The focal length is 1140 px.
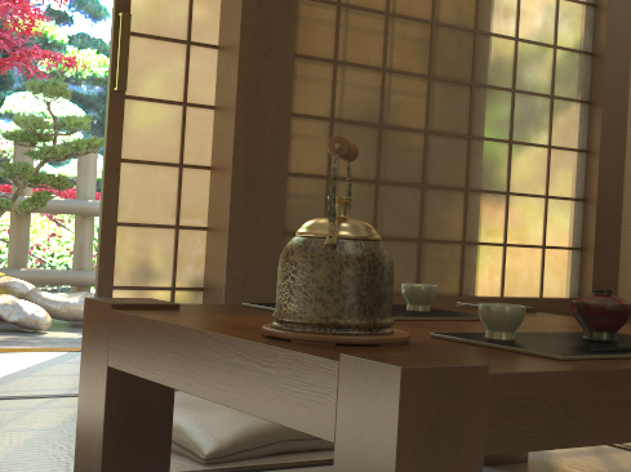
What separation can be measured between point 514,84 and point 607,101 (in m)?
0.56

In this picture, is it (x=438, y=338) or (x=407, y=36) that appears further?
(x=407, y=36)

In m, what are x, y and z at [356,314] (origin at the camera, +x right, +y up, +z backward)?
(0.06, -0.11, -1.62)

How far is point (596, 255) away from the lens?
5673mm

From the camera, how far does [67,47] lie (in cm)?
1074

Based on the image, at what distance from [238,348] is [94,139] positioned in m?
4.94

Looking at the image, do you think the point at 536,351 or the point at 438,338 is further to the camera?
the point at 438,338

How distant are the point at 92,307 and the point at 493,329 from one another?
77cm

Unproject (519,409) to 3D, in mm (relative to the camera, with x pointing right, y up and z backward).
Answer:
(250, -213, -1391)

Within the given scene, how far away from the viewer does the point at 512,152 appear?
216 inches

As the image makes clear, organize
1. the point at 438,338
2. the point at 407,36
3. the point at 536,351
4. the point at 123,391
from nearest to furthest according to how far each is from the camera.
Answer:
the point at 536,351
the point at 438,338
the point at 123,391
the point at 407,36

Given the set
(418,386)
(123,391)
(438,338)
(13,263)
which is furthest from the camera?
(13,263)

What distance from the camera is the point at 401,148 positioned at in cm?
514

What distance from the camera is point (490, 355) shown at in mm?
1568

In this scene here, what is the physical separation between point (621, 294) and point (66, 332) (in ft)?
9.45

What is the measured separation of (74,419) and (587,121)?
3630mm

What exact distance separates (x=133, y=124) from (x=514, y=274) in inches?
79.3

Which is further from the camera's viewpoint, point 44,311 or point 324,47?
point 44,311

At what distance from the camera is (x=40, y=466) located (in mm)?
2330

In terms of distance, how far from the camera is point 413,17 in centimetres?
514

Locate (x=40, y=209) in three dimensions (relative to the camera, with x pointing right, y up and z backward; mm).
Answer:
(-1482, 146, -6391)

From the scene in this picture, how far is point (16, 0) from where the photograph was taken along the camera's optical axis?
8089 mm

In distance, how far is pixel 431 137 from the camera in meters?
5.22
